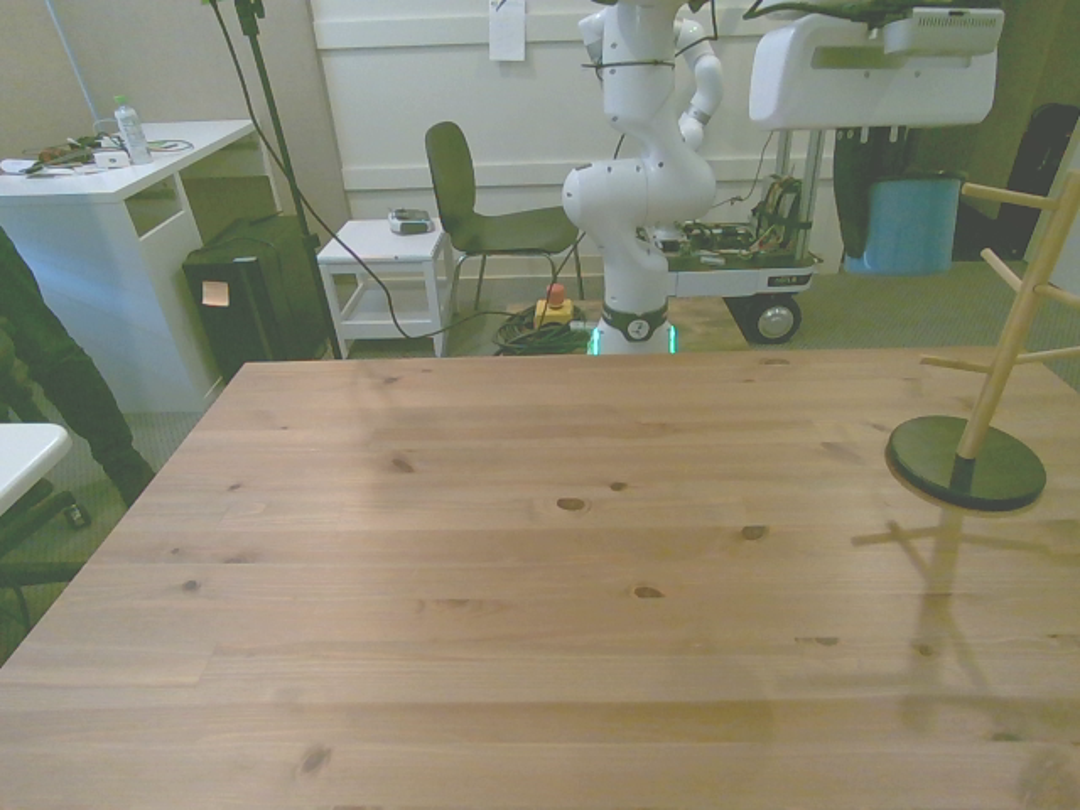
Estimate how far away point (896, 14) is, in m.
0.469
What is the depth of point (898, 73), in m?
0.494
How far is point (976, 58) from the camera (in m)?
0.506
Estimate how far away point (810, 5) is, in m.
0.458
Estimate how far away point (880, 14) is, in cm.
47.6
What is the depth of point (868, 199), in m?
0.527
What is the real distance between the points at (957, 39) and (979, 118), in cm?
6.4
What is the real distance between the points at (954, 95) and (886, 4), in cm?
9.8
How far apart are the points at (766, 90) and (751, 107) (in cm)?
2.0
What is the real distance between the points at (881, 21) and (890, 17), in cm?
0.6
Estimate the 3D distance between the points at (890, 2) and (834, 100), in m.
0.068
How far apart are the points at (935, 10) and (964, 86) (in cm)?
6.3
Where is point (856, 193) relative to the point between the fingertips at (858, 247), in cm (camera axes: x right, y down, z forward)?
-1.5, -3.6, -2.7
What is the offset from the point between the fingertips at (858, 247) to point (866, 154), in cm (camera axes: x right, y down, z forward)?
-1.0, -6.4, -3.5
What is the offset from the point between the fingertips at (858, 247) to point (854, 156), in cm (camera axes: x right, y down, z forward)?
-2.1, -6.2, -3.7
